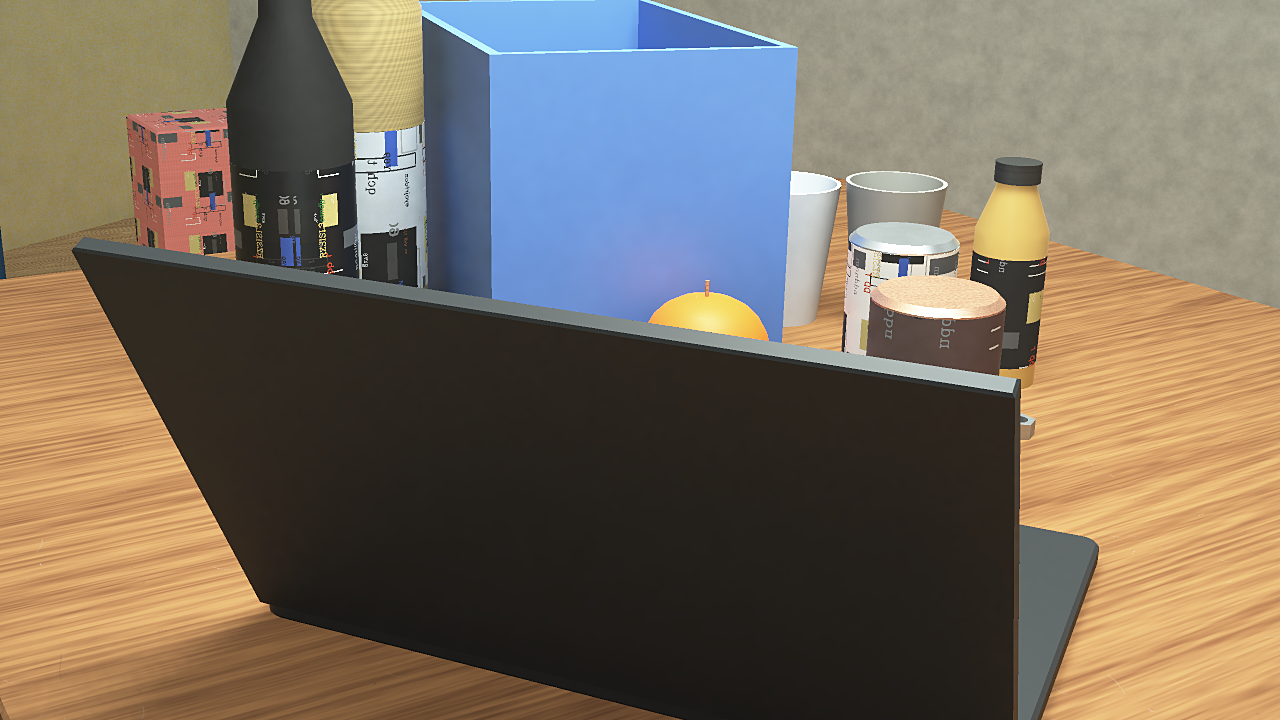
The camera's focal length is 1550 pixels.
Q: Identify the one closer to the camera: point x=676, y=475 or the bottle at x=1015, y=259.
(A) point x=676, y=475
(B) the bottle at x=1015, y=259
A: (A) point x=676, y=475
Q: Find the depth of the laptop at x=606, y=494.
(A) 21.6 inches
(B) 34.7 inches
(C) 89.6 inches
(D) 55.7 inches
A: (A) 21.6 inches
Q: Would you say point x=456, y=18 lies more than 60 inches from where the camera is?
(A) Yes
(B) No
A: (B) No
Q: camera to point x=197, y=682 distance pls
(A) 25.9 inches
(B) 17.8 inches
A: (A) 25.9 inches
